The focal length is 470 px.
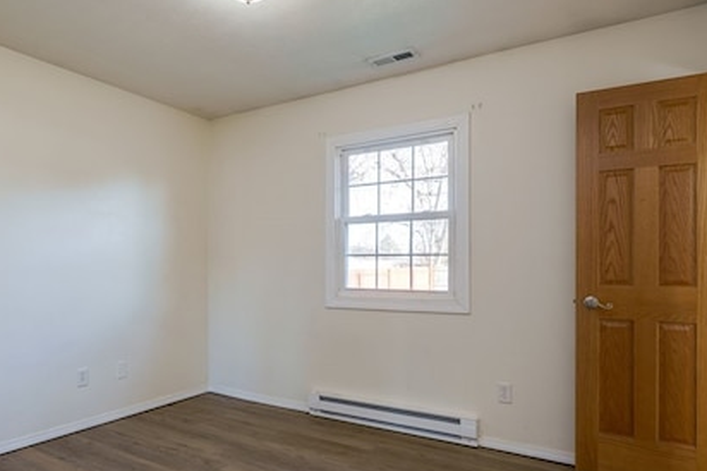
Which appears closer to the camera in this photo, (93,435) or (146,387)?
(93,435)

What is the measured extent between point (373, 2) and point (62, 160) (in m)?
2.36

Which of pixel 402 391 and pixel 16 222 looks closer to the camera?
pixel 16 222

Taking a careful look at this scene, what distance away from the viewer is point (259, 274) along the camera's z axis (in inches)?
165

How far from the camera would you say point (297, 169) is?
4.07 metres

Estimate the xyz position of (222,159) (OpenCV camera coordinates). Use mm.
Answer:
(-1288, -733, 4464)

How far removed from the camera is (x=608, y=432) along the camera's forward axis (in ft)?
9.18

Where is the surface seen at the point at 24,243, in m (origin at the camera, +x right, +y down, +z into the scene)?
(-2.23, 0.05, 2.90)

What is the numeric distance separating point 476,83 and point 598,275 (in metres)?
1.48

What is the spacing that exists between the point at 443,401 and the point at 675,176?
1.89 metres

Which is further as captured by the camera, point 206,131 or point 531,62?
point 206,131

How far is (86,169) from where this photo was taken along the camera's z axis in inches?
132

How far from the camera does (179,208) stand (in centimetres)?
418

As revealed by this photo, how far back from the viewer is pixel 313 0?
103 inches

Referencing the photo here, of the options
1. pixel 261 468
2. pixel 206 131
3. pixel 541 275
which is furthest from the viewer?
pixel 206 131

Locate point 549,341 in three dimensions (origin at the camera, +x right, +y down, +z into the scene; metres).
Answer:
(1.19, 0.67, 3.13)

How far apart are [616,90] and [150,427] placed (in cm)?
372

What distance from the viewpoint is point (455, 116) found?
348 centimetres

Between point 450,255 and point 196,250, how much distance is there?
235 cm

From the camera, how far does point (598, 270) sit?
2897 mm

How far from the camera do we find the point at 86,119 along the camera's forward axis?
3379 millimetres

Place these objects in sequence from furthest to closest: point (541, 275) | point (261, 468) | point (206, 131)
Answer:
point (206, 131)
point (541, 275)
point (261, 468)

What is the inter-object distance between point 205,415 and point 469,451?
2008mm
